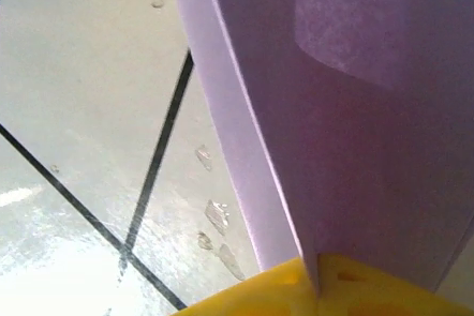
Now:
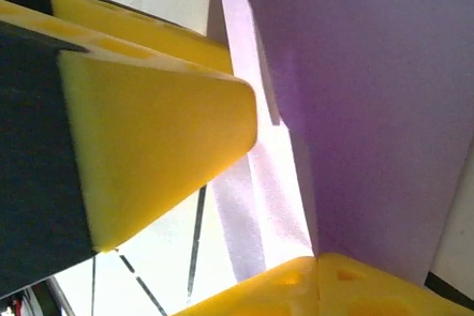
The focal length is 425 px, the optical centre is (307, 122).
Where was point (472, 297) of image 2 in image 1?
out of view
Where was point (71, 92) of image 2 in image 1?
out of view
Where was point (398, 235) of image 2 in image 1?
out of view
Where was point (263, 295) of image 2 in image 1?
on the gripper
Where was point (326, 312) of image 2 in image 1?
on the gripper
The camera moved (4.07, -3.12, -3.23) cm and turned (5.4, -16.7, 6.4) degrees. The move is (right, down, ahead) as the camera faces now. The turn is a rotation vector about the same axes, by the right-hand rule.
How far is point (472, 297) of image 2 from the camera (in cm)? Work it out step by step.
In image 1: out of view, so can't triangulate
Depth by eye ~ 8.7 cm
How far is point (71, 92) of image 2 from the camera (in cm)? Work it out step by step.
In image 1: out of view, so can't triangulate
Depth by eye ~ 6.3 cm
